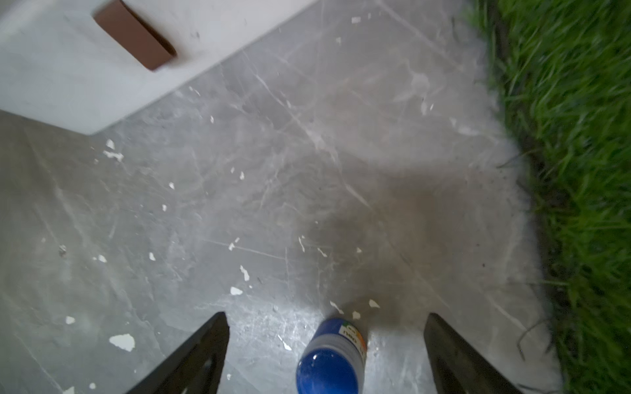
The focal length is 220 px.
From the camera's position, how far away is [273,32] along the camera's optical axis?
176 millimetres

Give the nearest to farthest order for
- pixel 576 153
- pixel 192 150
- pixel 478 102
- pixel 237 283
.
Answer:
pixel 576 153, pixel 478 102, pixel 237 283, pixel 192 150

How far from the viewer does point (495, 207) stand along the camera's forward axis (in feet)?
0.423

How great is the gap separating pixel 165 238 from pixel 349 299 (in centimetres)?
15.0

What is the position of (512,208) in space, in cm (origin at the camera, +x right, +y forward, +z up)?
(10.9, 12.7, -0.6)

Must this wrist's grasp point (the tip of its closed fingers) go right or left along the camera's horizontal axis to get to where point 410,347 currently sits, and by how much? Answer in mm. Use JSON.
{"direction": "right", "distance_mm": 52}

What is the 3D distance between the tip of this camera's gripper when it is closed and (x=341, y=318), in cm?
5.3

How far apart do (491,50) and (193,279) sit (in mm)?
246

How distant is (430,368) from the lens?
129mm

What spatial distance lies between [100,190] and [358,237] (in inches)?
8.99

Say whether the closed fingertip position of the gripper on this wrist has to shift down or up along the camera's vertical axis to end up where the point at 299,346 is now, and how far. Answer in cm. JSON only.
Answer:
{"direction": "down", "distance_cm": 4.0}

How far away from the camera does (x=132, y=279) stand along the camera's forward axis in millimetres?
179

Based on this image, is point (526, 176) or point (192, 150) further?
point (192, 150)

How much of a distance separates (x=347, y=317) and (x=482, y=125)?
139 millimetres

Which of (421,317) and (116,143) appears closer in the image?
(421,317)

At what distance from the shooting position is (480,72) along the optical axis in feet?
0.451

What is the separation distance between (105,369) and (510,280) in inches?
11.54

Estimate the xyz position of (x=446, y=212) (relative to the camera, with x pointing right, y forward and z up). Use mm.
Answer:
(76, 135, -8)

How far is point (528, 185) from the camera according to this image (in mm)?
126

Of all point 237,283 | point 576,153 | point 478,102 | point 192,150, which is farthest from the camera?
point 192,150

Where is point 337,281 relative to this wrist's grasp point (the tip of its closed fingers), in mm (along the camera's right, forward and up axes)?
(9, 50, 0)

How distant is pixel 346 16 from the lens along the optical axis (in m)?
0.163

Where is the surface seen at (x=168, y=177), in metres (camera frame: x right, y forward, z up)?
(-0.126, 0.182, 0.016)

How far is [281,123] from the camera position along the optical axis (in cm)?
16.5

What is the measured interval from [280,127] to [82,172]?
0.640ft

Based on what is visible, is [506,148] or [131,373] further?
[131,373]

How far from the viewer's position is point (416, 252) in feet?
0.447
